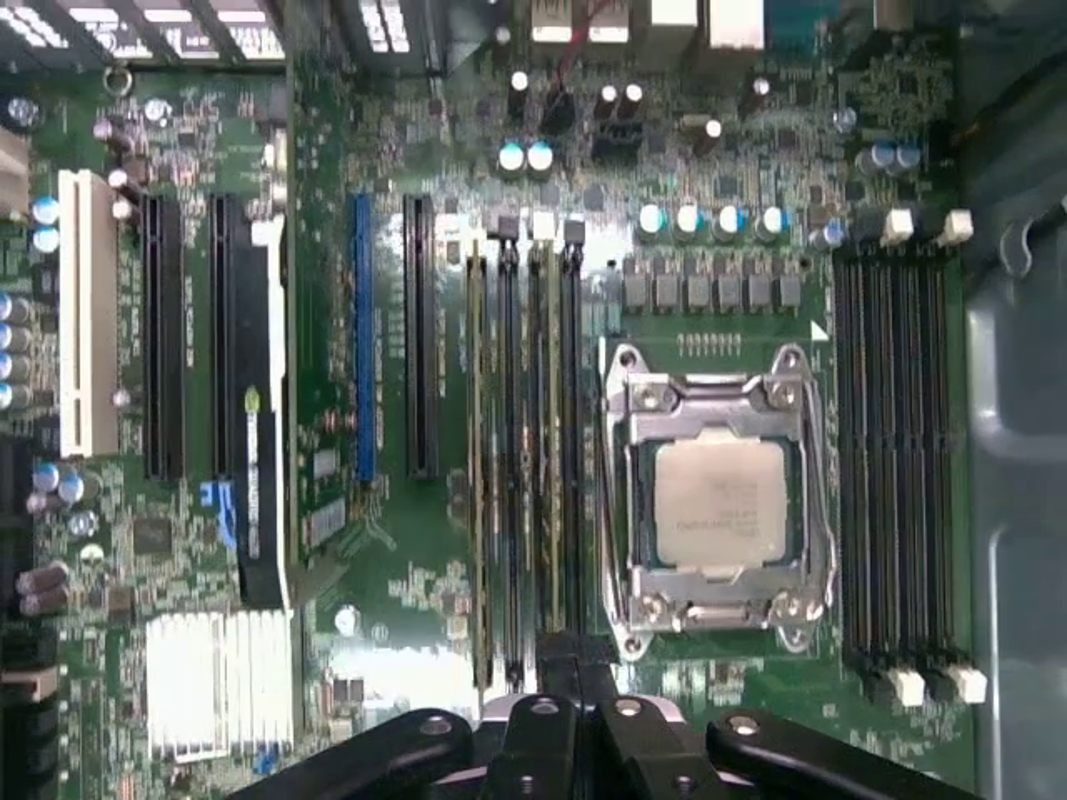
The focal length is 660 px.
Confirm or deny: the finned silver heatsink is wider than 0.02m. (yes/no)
Yes.
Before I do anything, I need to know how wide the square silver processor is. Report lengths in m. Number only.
0.044
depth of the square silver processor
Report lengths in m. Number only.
0.213
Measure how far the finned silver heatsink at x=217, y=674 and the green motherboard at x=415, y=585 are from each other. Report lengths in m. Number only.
0.065
